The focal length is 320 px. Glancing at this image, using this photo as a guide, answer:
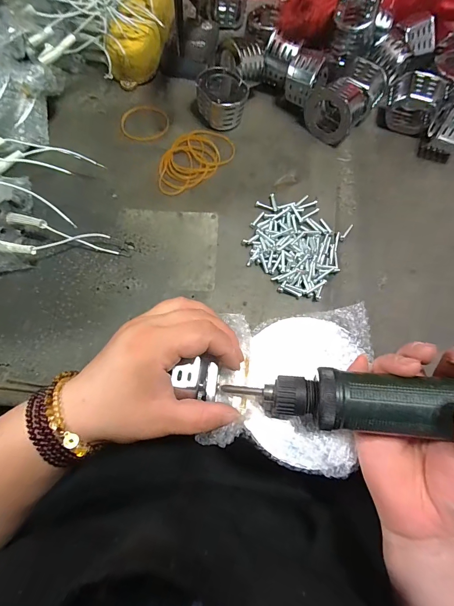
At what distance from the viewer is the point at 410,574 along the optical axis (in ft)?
0.70

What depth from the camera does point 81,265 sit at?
30.8 centimetres

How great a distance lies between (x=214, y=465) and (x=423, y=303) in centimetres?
25.7

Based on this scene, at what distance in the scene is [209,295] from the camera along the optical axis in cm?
30.3

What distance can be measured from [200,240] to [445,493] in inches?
10.72

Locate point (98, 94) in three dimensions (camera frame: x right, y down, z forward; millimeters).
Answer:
(-160, -259, 397)

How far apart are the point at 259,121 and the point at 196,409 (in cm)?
34.9

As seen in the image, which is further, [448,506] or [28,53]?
[28,53]

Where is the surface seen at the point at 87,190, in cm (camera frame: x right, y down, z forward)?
(-15.1, -12.2, 34.8)

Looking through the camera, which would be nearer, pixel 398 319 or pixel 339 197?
pixel 398 319

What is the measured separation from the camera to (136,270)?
0.30 metres

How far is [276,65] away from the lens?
0.38 metres

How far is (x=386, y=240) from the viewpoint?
338 mm

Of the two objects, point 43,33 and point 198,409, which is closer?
point 198,409

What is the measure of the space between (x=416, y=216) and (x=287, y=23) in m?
0.25

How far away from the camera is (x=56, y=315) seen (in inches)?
11.44

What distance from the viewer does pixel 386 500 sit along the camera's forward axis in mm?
219

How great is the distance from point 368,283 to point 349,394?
148 mm

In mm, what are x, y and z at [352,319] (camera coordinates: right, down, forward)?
(110, 14, 282)

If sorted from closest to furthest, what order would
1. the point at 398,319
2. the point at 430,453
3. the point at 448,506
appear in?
1. the point at 448,506
2. the point at 430,453
3. the point at 398,319

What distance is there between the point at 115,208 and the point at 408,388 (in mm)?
309

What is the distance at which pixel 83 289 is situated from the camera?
0.975ft

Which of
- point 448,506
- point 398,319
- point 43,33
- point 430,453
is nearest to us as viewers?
point 448,506
